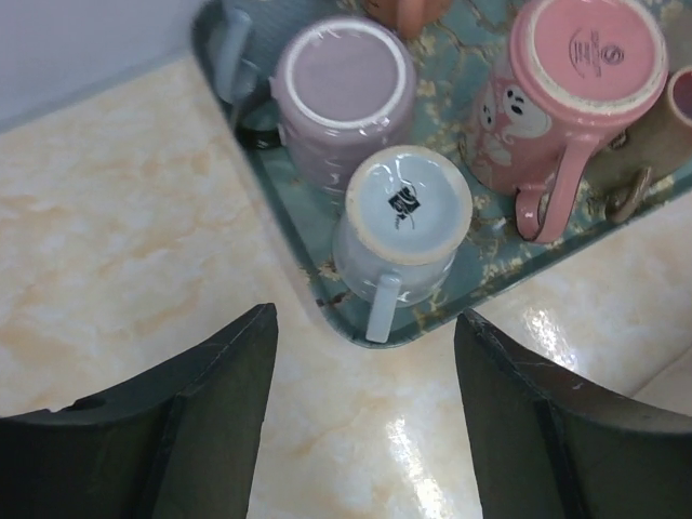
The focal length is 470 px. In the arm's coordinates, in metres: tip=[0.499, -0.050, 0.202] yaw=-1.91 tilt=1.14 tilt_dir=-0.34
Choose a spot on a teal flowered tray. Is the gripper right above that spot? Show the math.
Teal flowered tray: pixel (456, 48)
Spot straight below the gripper: (361, 356)
Gap right in the picture ~ 0.076 m
Gap up in the picture ~ 0.242 m
Picture right, in the arm's axes = (cos(yaw), sin(yaw)) = (cos(-1.91), sin(-1.91)) = (-0.333, -0.943)
Picture up, in the arm's axes = (-sin(yaw), cos(yaw)) = (0.943, -0.333)
Move = gap right * picture right + gap up * picture up = 0.076 * (-0.333, -0.943) + 0.242 * (0.943, -0.333) = (0.203, -0.152) m
Target = tip + move = (0.499, -0.050) + (0.203, -0.152) = (0.702, -0.202) m
Distance to move = sqrt(0.203**2 + (-0.152)**2) = 0.254 m
Lined up (within 0.02 m)? 0.254 >= 0.02, so no
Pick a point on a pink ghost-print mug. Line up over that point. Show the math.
Pink ghost-print mug: pixel (574, 83)
Spot straight below the gripper: (361, 356)
Gap right in the picture ~ 0.109 m
Gap up in the picture ~ 0.131 m
Picture right, in the arm's axes = (cos(yaw), sin(yaw)) = (cos(-1.91), sin(-1.91)) = (-0.333, -0.943)
Picture up, in the arm's axes = (-sin(yaw), cos(yaw)) = (0.943, -0.333)
Move = gap right * picture right + gap up * picture up = 0.109 * (-0.333, -0.943) + 0.131 * (0.943, -0.333) = (0.087, -0.146) m
Target = tip + move = (0.499, -0.050) + (0.087, -0.146) = (0.586, -0.196) m
Distance to move = sqrt(0.087**2 + (-0.146)**2) = 0.170 m
Lined up already (within 0.02 m)? 0.170 >= 0.02, so no
